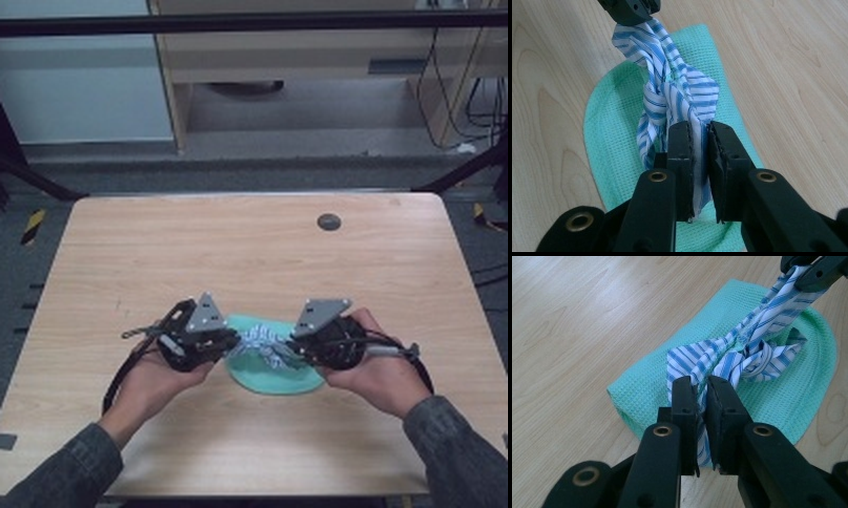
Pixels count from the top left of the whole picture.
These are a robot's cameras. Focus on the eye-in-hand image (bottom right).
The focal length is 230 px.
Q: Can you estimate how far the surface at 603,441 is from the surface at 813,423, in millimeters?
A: Roughly 156 millimeters.
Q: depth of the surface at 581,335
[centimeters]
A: Approximately 23.0 centimeters.
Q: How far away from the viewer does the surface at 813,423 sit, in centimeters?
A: 16.5 centimeters or so.
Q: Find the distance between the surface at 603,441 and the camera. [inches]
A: Somewhere near 6.9 inches.
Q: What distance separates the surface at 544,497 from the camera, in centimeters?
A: Roughly 15.9 centimeters from the viewpoint.
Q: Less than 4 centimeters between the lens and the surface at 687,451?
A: No.
